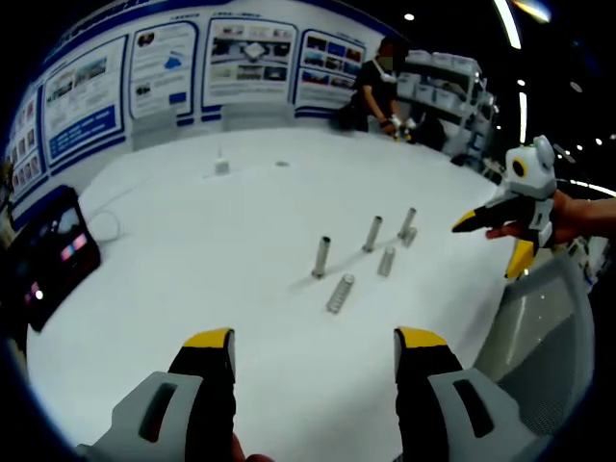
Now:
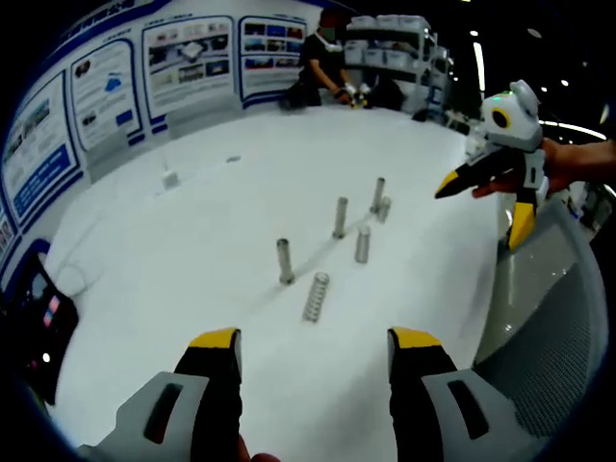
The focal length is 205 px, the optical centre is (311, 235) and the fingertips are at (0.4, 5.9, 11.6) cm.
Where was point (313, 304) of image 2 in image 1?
[336, 298]
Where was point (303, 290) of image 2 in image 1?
[330, 286]
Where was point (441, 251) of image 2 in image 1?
[452, 282]
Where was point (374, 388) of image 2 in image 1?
[382, 387]
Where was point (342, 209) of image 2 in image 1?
[376, 226]
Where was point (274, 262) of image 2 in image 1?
[311, 256]
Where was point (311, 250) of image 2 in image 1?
[342, 256]
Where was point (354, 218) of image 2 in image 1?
[383, 238]
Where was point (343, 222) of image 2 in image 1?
[374, 239]
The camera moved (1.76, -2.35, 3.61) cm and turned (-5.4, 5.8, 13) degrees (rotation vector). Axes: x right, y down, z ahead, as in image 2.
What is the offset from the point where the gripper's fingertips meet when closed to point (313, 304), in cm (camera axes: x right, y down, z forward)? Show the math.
Match in image 1: (336, 298)
Lens distortion: small
With the camera's turn undone = (336, 298) rotated by (5.4, -5.8, -13) degrees = (326, 272)
Parallax in y = 272 - 304 = -32 px
Pixels from centre = 272 - 235 = 37 px
Depth = (focal length * move down - pixels from centre * move ahead) / parallax = (205 * (-2.35) - 37 * 3.61) / (-32) = (-481.75 - 133.57) / (-32) = -615.32 / (-32) = 19.2 cm
Right of the camera ≈ 0.2 cm
Down from the camera ≈ 6.7 cm
Offset = (right, down, depth) - fingertips = (0.2, 6.7, 19.2) - (0.4, 5.9, 11.6) = (-0.2, 0.8, 7.6) cm
Between the fingers? no
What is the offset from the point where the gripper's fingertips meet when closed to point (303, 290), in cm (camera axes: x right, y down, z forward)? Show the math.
Match in image 1: (330, 286)
Lens distortion: small
With the camera's turn undone = (330, 286) rotated by (5.4, -5.8, -13) degrees = (318, 263)
Parallax in y = 263 - 290 = -27 px
Pixels from centre = 263 - 235 = 28 px
Depth = (focal length * move down - pixels from centre * move ahead) / parallax = (205 * (-2.35) - 28 * 3.61) / (-27) = (-481.75 - 101.08) / (-27) = -582.83 / (-27) = 21.6 cm
Right of the camera = (x - centre x) * depth / focal length = (303 - 311) * 21.6 / 205 = -0.8 cm
Down from the camera = (y - centre y) * depth / focal length = (290 - 235) * 21.6 / 205 = 5.8 cm
Offset = (right, down, depth) - fingertips = (-0.8, 5.8, 21.6) - (0.4, 5.9, 11.6) = (-1.2, -0.1, 10.0) cm
Between the fingers? no
